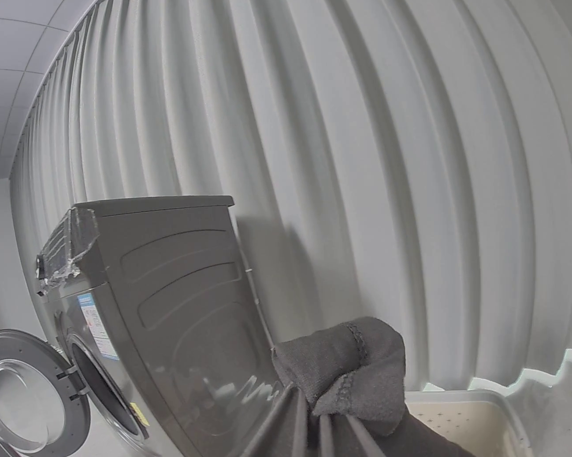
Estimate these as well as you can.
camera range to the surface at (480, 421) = 24.8 centimetres
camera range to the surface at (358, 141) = 62.6 centimetres
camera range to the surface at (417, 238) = 62.1 centimetres
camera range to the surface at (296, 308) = 78.9 centimetres
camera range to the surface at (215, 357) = 43.6 centimetres
